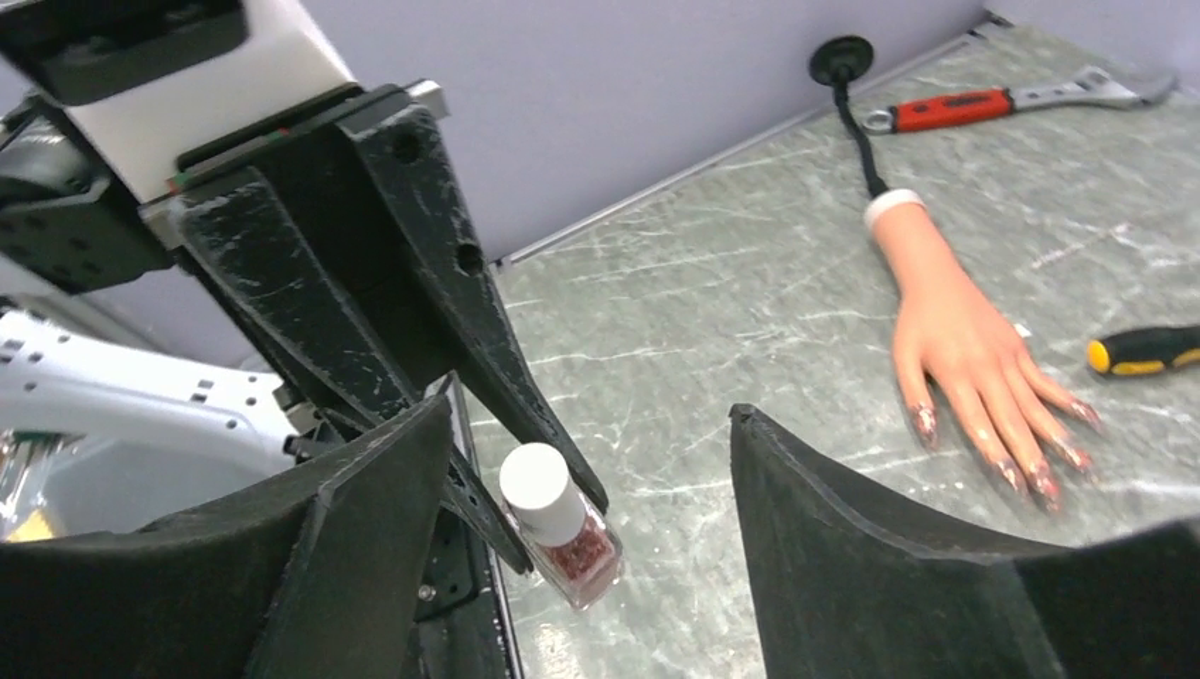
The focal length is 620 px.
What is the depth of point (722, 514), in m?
0.445
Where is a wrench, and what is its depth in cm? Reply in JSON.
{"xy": [1093, 88], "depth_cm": 56.1}
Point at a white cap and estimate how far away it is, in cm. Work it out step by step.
Location: (539, 491)
Opposite edges: (512, 510), (570, 481)
Apparent size = sqrt((570 - 512)**2 + (510 - 481)**2) = 65 px
Real size ~ 1.4 cm
Distance = focal length * real size / apparent size = 620 * 1.4 / 65 = 13.4 cm
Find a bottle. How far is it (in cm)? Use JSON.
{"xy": [568, 538], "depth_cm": 15.5}
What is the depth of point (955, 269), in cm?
46.4
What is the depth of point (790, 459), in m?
0.102
